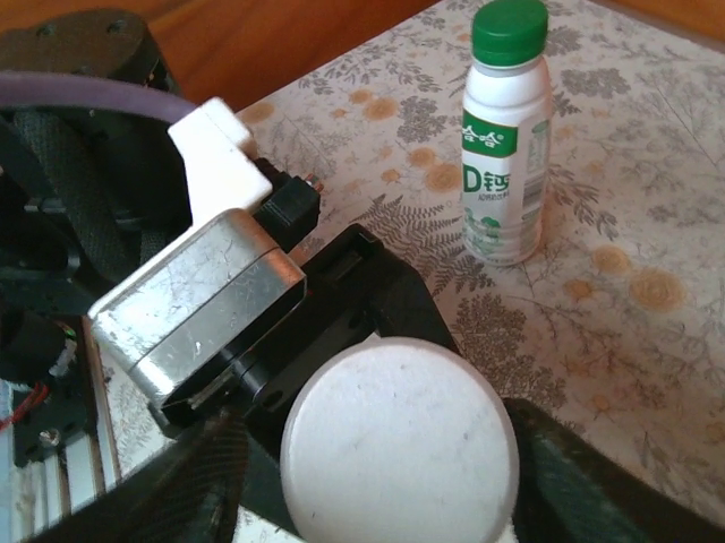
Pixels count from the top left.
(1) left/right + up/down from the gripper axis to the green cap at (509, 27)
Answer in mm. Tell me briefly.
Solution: The gripper should go 73 millimetres right and 84 millimetres up.
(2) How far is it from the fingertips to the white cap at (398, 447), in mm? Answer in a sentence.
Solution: The separation between the fingertips and the white cap at (398, 447) measures 27 millimetres.
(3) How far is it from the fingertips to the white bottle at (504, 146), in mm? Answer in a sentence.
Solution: The separation between the fingertips and the white bottle at (504, 146) measures 225 millimetres.
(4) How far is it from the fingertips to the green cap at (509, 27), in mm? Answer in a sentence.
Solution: The separation between the fingertips and the green cap at (509, 27) measures 222 millimetres.
